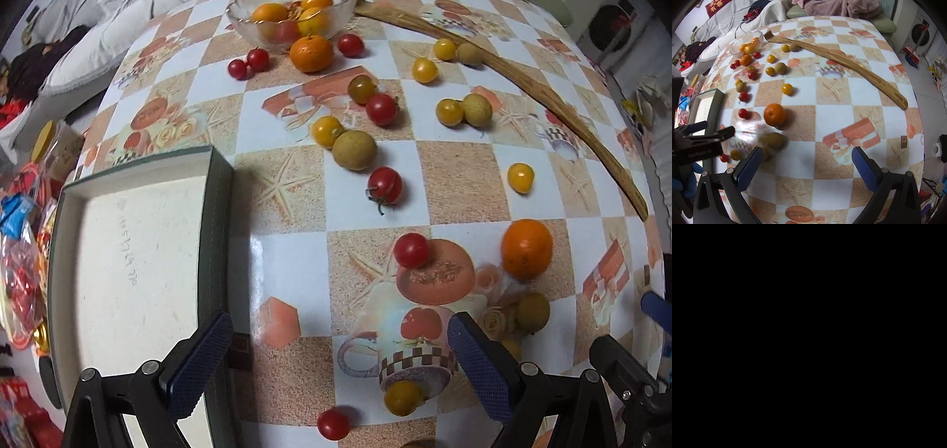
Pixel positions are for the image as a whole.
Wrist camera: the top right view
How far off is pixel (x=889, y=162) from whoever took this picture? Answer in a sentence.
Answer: That's 5.4 inches.
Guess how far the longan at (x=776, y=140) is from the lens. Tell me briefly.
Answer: 6.3 inches.
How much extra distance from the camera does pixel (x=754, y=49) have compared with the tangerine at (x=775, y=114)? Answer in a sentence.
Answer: The gap is 3.4 inches.
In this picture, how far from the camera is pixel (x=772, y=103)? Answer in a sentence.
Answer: It's about 7.9 inches away.
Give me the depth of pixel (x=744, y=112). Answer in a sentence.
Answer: I'd estimate 7.4 inches.
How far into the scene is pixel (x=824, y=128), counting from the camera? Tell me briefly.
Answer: Looks like 6.8 inches.
